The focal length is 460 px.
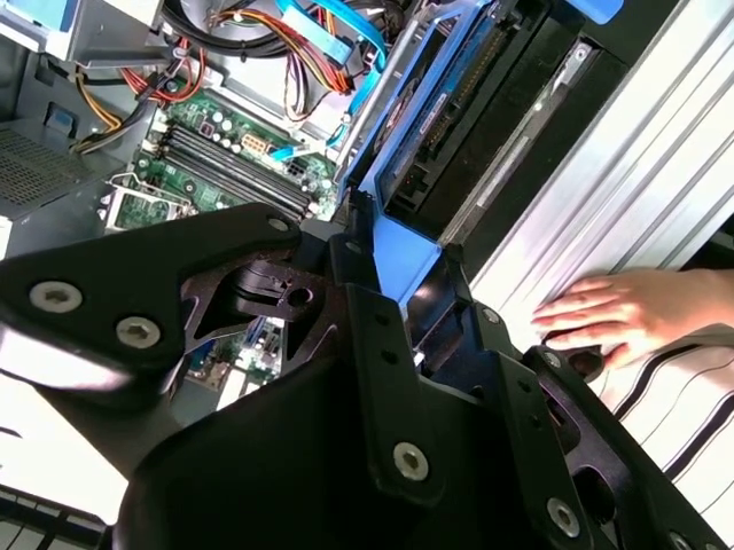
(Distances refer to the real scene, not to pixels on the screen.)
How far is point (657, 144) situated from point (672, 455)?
0.422 metres

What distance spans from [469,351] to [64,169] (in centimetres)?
36.5

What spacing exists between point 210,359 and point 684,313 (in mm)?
471

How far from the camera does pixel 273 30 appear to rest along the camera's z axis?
30.2 centimetres

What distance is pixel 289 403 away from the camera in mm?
72

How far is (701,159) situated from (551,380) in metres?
0.421

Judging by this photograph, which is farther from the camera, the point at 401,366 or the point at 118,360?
the point at 401,366

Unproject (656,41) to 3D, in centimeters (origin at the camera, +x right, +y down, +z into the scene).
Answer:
(24.2, -19.2, 37.2)

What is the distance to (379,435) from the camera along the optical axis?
66 millimetres

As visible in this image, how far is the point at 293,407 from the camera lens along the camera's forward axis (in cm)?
7.2

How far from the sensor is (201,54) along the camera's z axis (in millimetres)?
346

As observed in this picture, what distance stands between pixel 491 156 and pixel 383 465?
4.11 inches

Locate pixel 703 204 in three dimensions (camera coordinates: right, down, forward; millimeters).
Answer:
(326, -66, 432)

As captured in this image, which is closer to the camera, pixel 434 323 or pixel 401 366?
pixel 401 366

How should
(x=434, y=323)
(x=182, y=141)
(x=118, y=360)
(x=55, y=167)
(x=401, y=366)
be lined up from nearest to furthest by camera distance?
(x=118, y=360), (x=401, y=366), (x=434, y=323), (x=55, y=167), (x=182, y=141)

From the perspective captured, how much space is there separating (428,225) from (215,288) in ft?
0.239

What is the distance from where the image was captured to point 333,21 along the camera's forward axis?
0.993 feet

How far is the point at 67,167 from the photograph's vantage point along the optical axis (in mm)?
352

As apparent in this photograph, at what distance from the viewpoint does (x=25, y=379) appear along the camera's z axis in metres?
0.060

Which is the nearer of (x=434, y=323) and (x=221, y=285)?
(x=221, y=285)

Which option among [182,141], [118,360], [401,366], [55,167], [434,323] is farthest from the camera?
[182,141]

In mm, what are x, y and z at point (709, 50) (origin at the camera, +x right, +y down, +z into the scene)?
(287, -185, 375)

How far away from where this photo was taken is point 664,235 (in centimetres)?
44.5
